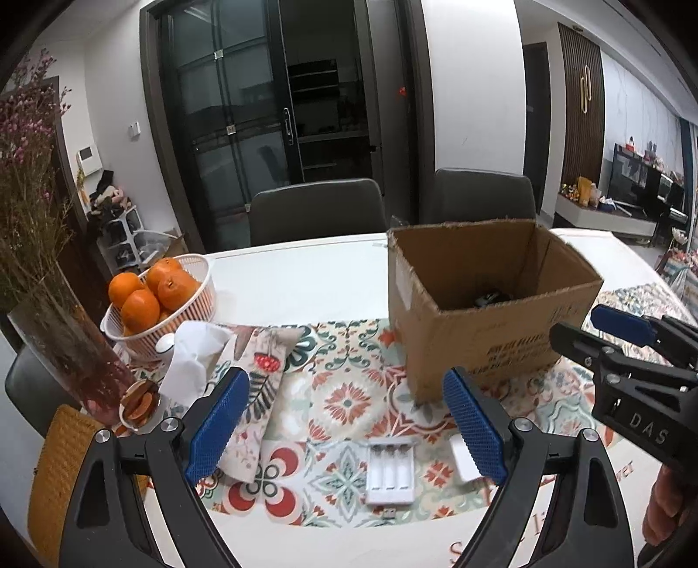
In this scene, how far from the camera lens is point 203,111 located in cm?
109.9

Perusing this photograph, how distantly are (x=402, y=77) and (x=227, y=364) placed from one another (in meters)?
1.62

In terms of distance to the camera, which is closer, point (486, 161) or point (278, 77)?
point (278, 77)

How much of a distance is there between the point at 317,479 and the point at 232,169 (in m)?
1.59

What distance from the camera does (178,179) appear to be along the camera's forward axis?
130.3cm

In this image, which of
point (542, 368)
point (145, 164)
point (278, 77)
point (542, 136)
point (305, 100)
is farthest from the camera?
point (305, 100)

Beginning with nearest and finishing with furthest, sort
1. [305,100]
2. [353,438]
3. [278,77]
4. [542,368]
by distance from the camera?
[353,438] < [542,368] < [278,77] < [305,100]

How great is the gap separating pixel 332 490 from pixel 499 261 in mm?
359

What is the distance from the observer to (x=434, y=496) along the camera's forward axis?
0.20 m

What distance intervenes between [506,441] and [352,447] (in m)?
0.23

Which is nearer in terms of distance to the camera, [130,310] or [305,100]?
[130,310]

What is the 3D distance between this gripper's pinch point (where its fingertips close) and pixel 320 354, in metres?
0.24

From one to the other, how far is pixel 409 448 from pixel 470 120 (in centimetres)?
148.7

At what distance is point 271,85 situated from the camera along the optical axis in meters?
1.05

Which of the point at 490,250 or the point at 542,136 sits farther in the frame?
the point at 542,136

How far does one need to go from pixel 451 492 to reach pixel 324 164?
334.2cm

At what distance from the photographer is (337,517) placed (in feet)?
0.64

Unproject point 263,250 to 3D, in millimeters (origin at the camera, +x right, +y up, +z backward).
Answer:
(-203, 116, -634)

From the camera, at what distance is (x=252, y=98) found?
1.09 meters

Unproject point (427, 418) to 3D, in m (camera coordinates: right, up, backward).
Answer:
(0.092, -0.137, -0.271)

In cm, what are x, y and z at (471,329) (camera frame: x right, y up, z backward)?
(10.4, -2.7, -20.3)

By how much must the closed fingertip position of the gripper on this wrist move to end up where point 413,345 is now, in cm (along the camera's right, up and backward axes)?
(6.6, -1.2, -12.0)

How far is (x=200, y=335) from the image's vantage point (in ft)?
0.87

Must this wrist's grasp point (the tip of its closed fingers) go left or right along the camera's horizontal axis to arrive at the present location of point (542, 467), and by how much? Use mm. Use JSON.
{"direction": "right", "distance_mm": 54}

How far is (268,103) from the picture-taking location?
1.12 meters

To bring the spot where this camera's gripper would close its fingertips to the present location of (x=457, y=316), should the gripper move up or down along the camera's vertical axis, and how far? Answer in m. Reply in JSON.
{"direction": "up", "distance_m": 0.020}

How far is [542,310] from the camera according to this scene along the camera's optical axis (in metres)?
0.20
